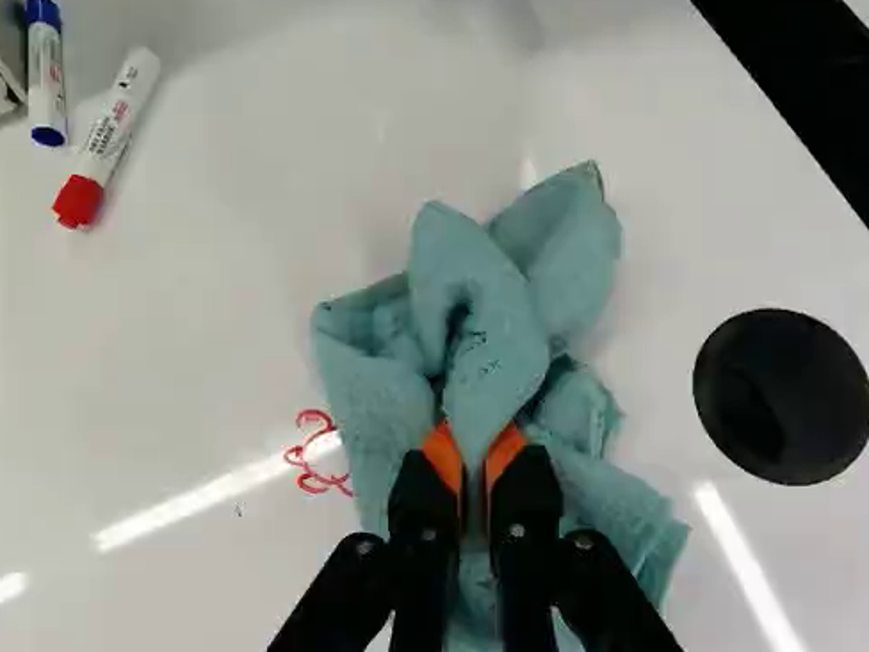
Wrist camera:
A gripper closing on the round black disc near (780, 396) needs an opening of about 9.1 centimetres.
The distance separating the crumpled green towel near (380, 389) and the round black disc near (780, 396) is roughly 19.9 centimetres.
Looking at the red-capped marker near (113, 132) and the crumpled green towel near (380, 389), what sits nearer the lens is the crumpled green towel.
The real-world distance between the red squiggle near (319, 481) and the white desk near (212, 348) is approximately 9.5 centimetres.
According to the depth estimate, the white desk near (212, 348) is 23.2 centimetres from the camera.
